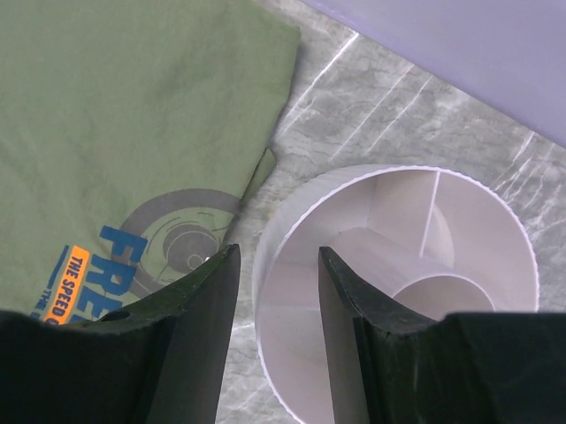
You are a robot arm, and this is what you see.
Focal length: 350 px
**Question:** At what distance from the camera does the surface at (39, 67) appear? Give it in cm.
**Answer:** I'd say 19.6 cm.

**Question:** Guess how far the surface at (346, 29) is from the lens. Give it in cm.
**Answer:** The camera is 23.7 cm from the surface at (346, 29).

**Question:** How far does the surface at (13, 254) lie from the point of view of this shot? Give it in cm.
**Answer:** The camera is 20.8 cm from the surface at (13, 254).

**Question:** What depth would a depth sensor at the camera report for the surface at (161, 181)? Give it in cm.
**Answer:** Estimated at 21.2 cm.

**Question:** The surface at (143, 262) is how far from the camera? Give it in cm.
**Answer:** It's roughly 21.6 cm from the lens.

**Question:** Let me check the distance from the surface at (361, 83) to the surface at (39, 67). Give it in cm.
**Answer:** My estimate is 20.0 cm.

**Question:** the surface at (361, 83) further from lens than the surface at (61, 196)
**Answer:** Yes

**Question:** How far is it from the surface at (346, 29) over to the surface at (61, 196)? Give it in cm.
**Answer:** About 21.3 cm apart.

